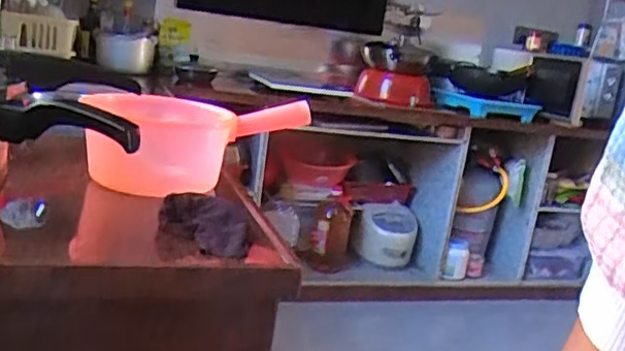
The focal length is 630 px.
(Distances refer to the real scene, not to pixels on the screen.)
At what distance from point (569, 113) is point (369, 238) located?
91.6cm

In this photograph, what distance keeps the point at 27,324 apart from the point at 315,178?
1840 millimetres

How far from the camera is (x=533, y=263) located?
103.21 inches

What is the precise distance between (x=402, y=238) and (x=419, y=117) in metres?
0.514

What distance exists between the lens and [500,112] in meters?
2.410

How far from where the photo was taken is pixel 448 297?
2.518 meters

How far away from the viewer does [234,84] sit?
2.231 meters

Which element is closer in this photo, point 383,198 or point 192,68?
point 192,68

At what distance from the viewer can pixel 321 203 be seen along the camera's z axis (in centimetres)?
239.2

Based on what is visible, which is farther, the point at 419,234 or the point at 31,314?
the point at 419,234

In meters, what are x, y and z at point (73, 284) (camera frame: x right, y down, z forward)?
(-0.218, 0.100, 0.573)

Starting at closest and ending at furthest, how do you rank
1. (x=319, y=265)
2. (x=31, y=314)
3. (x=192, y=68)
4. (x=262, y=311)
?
(x=31, y=314), (x=262, y=311), (x=192, y=68), (x=319, y=265)

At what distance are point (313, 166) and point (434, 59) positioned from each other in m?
0.733

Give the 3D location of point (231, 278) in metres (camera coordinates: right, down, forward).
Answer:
(-0.081, 0.103, 0.627)

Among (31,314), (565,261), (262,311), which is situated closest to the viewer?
(31,314)

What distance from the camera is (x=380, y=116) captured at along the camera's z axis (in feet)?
7.193

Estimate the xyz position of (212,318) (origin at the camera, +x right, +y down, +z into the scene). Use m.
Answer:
(-0.101, 0.145, 0.634)

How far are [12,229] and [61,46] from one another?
0.893 meters

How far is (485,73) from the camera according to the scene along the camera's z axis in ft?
9.137

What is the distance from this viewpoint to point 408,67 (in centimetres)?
251.3

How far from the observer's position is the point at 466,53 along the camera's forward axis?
272.9 cm

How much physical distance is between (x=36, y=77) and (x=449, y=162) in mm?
1863

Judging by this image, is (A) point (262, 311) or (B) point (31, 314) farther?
(A) point (262, 311)
